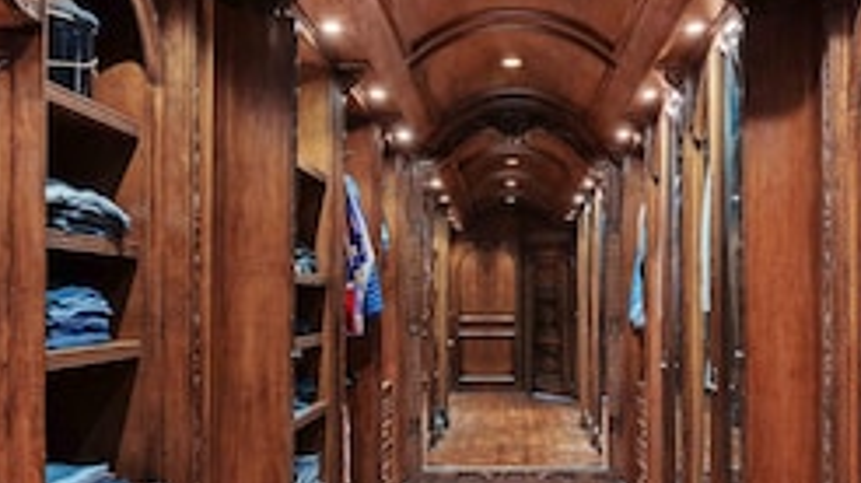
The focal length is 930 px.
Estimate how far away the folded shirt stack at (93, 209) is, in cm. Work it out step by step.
Endpoints: (45, 201), (131, 225)
Physical span: about 21.8 cm
Span in the image = sqrt((131 - 45)^2 + (225 - 201)^2) = 89 px
Depth = focal length * physical span / span in the image = 930 * 21.8 / 89 = 227.8 cm
